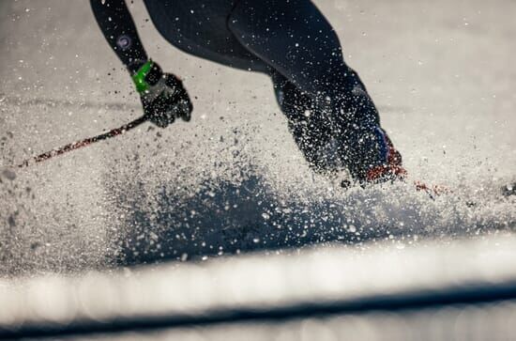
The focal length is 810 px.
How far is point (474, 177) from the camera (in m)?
2.278
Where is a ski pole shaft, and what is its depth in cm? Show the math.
Position in the image: (83, 143)
Endpoints: (18, 166), (146, 119)
Span in the image = √((146 - 18)² + (166 - 119)²) = 136 px
Real span ≈ 41.8 cm
Depth = focal length × real span / span in the image = 810 × 41.8 / 136 = 249.0 cm
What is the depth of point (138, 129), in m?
2.462
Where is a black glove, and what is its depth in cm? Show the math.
Position in the image: (161, 95)
Endpoints: (141, 67), (187, 121)
Span in the image = √((187 - 141)² + (121 - 67)²) = 71 px
Real span ≈ 19.6 cm
Depth = focal length × real span / span in the image = 810 × 19.6 / 71 = 223.6 cm
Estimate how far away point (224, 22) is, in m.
2.171
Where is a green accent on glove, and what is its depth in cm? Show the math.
Position in the image: (142, 77)
Endpoints: (138, 92), (149, 59)
Span in the image = √((149 - 138)² + (92 - 59)²) = 35 px
Real span ≈ 9.4 cm
Depth = focal length × real span / span in the image = 810 × 9.4 / 35 = 217.5 cm
